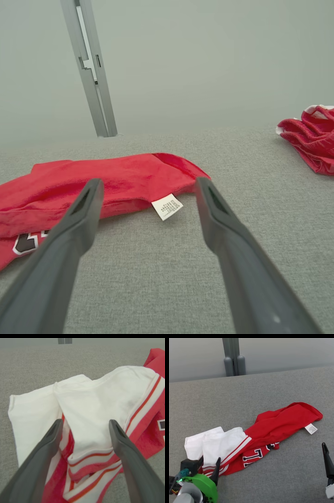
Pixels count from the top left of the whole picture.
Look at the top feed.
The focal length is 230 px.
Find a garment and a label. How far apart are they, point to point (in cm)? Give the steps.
Garment: at (53, 185), depth ≈ 24.5 cm
Label: at (166, 208), depth ≈ 24.7 cm
Difference in the image plane ≈ 12.4 cm
Depth difference = 24.7 - 24.5 = 0.2 cm
Distance = √(difference in the image plane² + depth difference²) = √(12.4² + 0.2²) = 12.4 cm
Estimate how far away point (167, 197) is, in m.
0.257
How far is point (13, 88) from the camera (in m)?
0.756
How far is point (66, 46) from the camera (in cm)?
68.1
